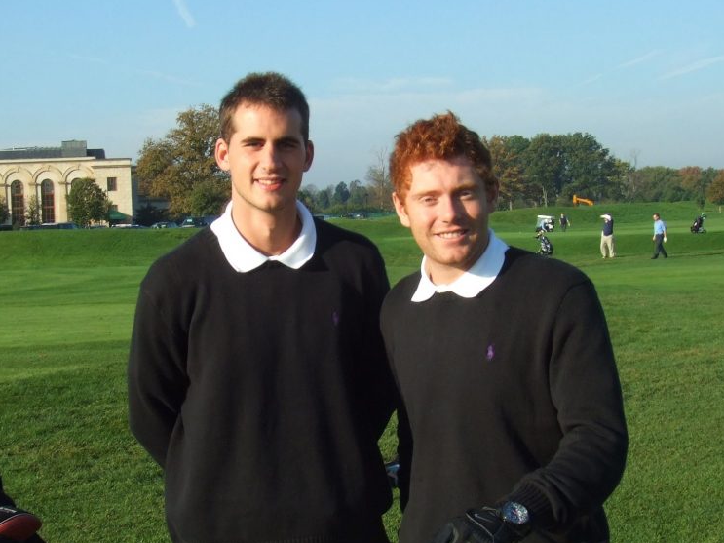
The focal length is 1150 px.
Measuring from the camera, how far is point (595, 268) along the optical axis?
3301 centimetres

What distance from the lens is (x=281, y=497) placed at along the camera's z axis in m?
3.05

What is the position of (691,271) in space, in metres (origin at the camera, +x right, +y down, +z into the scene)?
(8.10, 0.00, 28.67)

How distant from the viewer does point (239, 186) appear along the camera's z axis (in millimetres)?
3207

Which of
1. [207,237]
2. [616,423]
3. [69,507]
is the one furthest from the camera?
[69,507]

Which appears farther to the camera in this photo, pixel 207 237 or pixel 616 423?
pixel 207 237

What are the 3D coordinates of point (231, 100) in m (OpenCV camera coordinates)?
(-0.37, -0.49, 3.25)

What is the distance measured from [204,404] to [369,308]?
1.76 feet

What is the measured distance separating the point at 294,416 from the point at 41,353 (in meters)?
12.1

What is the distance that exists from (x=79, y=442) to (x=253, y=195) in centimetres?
615

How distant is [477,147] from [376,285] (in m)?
0.55

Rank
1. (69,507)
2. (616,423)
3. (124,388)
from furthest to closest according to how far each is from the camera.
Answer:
1. (124,388)
2. (69,507)
3. (616,423)

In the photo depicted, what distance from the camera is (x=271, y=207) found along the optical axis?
3.16 meters

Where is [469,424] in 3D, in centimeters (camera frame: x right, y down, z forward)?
(26, 37, 282)

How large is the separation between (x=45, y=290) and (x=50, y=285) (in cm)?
177

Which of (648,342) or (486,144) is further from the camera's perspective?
(648,342)

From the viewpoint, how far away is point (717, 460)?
26.5 ft

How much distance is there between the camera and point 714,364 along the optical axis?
479 inches

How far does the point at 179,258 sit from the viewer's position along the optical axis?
318 centimetres

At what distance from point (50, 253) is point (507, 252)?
169 feet

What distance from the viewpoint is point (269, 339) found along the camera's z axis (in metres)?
3.08

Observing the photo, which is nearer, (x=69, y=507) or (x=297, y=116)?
(x=297, y=116)

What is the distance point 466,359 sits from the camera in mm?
2821
